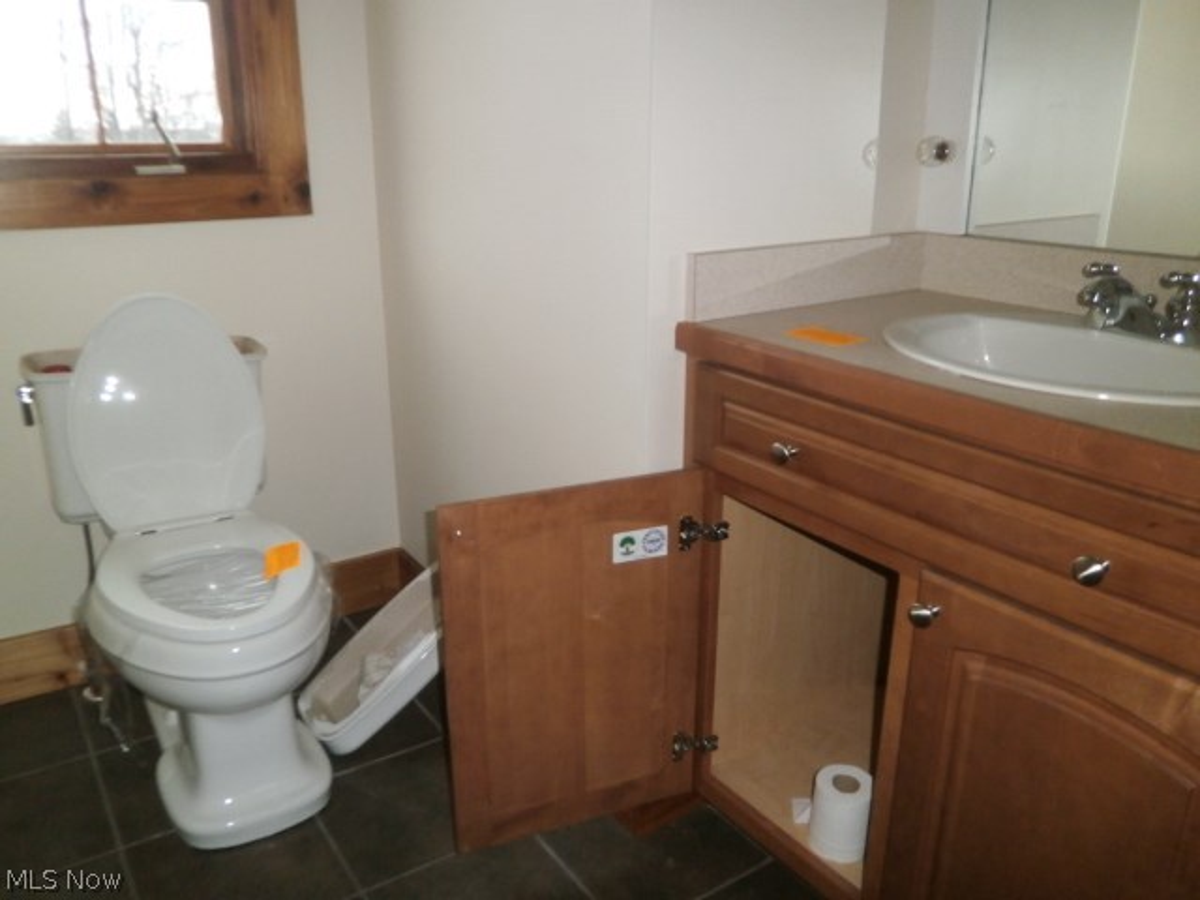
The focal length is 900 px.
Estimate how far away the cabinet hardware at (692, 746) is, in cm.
150.1
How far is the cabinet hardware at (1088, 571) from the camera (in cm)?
88.6
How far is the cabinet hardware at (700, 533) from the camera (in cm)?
137.4
